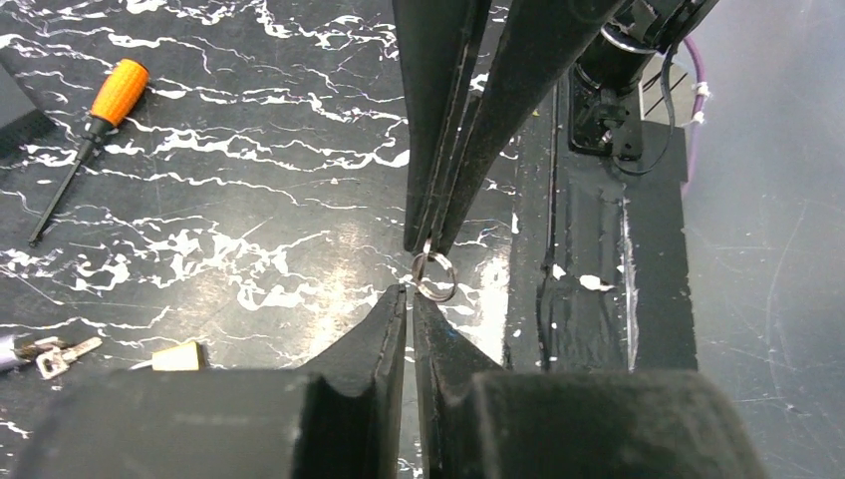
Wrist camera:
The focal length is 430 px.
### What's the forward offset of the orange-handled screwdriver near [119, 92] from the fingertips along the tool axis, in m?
0.269

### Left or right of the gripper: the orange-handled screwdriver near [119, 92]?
left

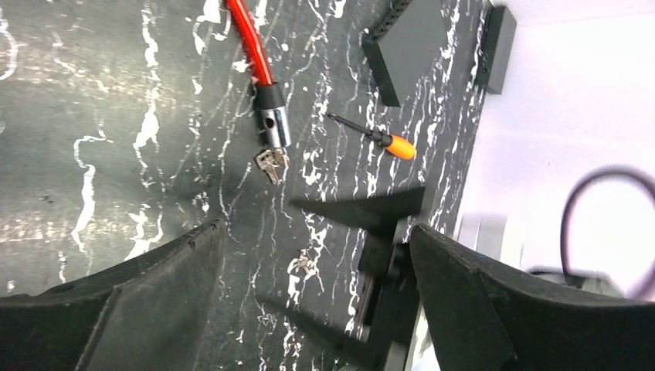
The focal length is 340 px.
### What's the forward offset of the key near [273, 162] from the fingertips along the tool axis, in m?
0.157

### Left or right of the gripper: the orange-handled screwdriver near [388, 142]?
right

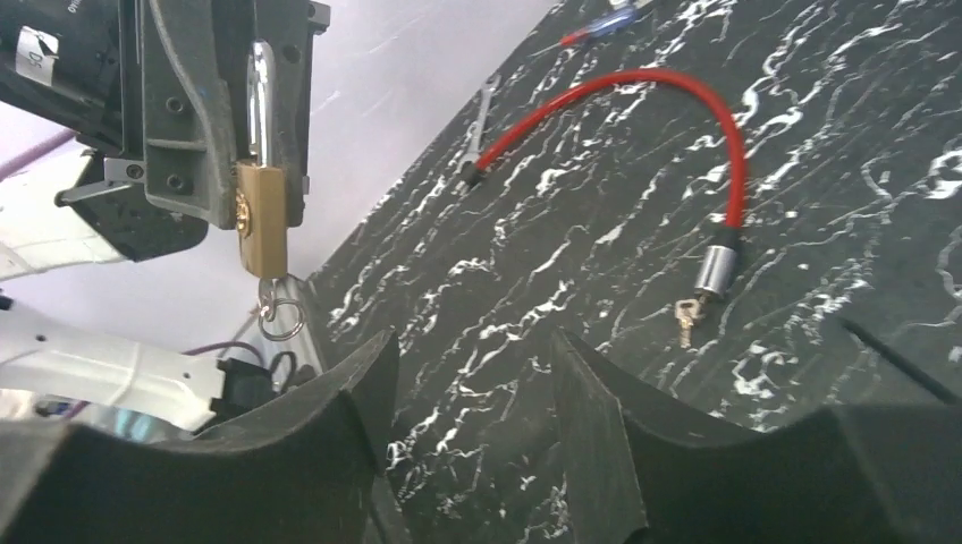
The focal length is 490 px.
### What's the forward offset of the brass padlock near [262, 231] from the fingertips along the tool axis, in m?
0.018

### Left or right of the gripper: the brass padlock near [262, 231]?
left

